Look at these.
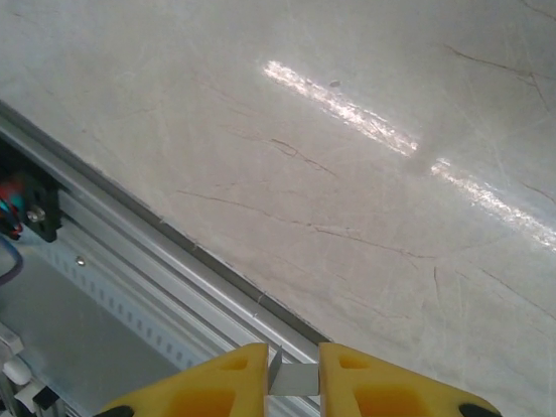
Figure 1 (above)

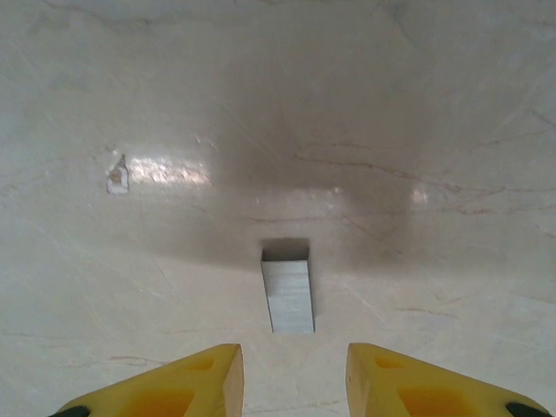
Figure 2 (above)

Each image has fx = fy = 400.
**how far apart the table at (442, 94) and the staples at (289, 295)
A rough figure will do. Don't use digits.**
Seven centimetres.

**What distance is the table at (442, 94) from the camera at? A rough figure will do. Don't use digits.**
Eight centimetres.

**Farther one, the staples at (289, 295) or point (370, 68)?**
The staples at (289, 295).

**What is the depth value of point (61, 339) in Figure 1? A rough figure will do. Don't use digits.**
Forty-seven centimetres.

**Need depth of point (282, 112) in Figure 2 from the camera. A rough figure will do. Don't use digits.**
Nine centimetres.

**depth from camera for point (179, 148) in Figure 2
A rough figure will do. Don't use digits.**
Nine centimetres.

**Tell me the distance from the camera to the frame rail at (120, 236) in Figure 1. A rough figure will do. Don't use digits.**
Twenty-nine centimetres.

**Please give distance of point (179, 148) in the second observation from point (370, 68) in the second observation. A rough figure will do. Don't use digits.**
Five centimetres.

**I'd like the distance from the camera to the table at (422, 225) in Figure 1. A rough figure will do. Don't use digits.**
Sixteen centimetres.

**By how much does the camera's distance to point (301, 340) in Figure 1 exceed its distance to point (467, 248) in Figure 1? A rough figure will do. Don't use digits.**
Nine centimetres.

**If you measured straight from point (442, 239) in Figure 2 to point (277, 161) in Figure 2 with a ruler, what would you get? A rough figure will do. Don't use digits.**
Five centimetres.

